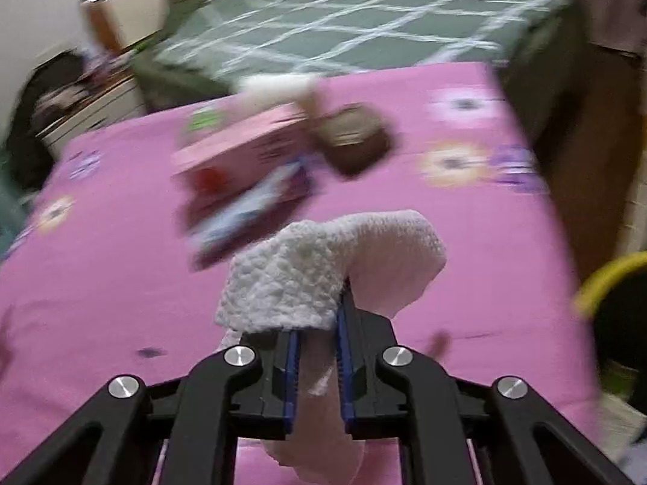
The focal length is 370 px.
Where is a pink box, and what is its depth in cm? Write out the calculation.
Pixel: (222, 165)
Edges: (185, 183), (306, 124)
Size in pixels = √((306 - 185)² + (183 - 124)²) = 135 px
Actual size ≈ 12.1 cm
Distance from the camera = focal length · actual size / size in pixels = 370 · 12.1 / 135 = 33.2 cm
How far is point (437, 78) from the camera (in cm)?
39.0
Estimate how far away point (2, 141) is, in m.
1.66
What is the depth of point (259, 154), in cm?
32.8
